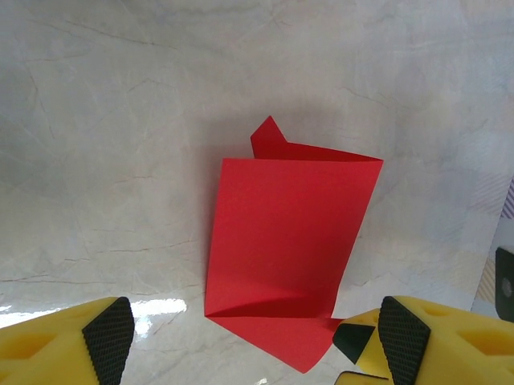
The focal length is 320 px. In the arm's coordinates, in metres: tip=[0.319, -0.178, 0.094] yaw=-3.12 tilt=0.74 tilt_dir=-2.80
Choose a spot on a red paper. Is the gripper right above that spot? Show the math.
Red paper: pixel (291, 204)
Going straight down, the gripper lands at: (148, 239)
Gap right in the picture ≈ 0.068 m
Gap up in the picture ≈ 0.011 m
Picture right, in the arm's axes = (cos(yaw), sin(yaw)) = (cos(-3.12), sin(-3.12)) = (-1.000, -0.022)
Picture up, in the arm's axes = (-sin(yaw), cos(yaw)) = (0.022, -1.000)
Move = gap right · picture right + gap up · picture up = 0.068 · (-1.000, -0.022) + 0.011 · (0.022, -1.000) = (-0.068, -0.012) m
Target = tip + move = (0.319, -0.178) + (-0.068, -0.012) = (0.251, -0.190) m
Distance to move = √((-0.068)² + (-0.012)²) = 0.069 m
Lined up (within 0.02 m)? 0.069 ≥ 0.02, so no
